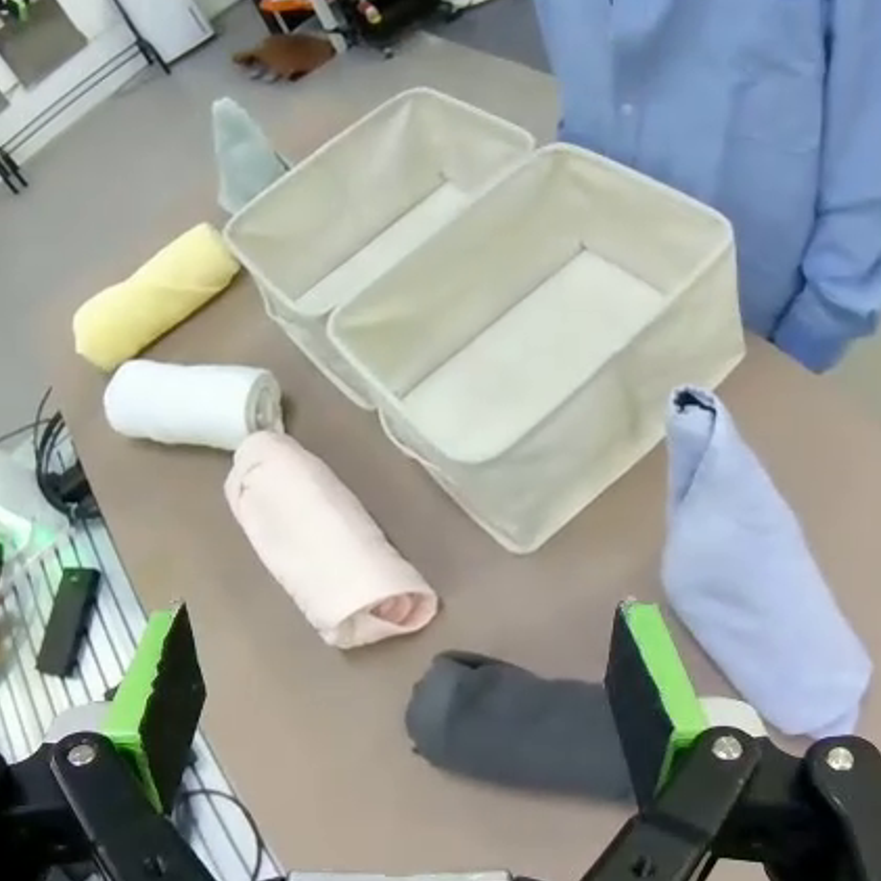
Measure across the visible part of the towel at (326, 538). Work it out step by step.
Physical size ≈ 9.1 cm
Endpoints: (277, 580), (362, 509)
Size in the image = √((362 - 277)² + (580 - 509)²) = 111 px
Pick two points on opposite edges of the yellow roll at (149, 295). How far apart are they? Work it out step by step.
Physical size ≈ 8.5 cm
Endpoints: (134, 273), (172, 328)
Size in the image = √((172 - 134)² + (328 - 273)²) = 67 px
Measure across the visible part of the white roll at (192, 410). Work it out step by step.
Physical size ≈ 7.9 cm
Endpoints: (190, 444), (195, 367)
Size in the image = √((195 - 190)² + (444 - 367)²) = 77 px
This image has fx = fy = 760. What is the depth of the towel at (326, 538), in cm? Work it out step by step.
Depth = focal length × physical size / size in the image = 760 × 9.1 / 111 = 62.3 cm
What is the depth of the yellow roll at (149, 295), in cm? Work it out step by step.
Depth = focal length × physical size / size in the image = 760 × 8.5 / 67 = 96.4 cm
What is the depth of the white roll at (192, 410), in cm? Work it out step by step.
Depth = focal length × physical size / size in the image = 760 × 7.9 / 77 = 78.0 cm
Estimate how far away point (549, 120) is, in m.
2.35
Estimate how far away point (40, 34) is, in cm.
351.8
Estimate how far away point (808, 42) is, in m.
0.50
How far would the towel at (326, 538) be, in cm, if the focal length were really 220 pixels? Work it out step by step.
Depth = focal length × physical size / size in the image = 220 × 9.1 / 111 = 18.0 cm
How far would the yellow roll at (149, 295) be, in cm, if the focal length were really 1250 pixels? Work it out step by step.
Depth = focal length × physical size / size in the image = 1250 × 8.5 / 67 = 158.6 cm
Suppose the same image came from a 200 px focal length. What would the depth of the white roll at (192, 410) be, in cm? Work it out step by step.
Depth = focal length × physical size / size in the image = 200 × 7.9 / 77 = 20.5 cm
